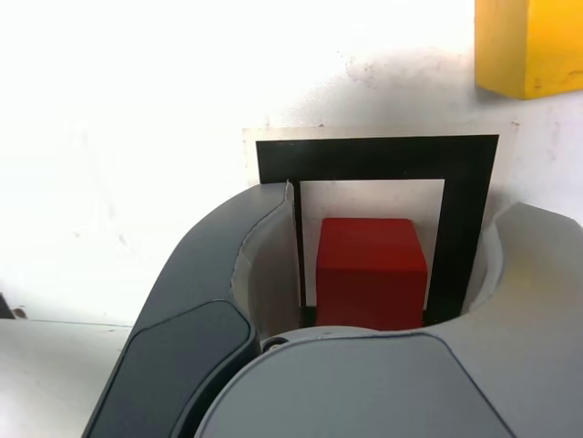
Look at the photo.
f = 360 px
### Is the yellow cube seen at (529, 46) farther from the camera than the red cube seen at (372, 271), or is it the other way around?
red cube

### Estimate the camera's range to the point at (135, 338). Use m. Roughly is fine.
0.07

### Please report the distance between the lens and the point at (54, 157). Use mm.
168

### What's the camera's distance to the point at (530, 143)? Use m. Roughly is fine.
0.14

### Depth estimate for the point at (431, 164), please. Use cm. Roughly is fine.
15

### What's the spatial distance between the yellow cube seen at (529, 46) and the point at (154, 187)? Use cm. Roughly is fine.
15

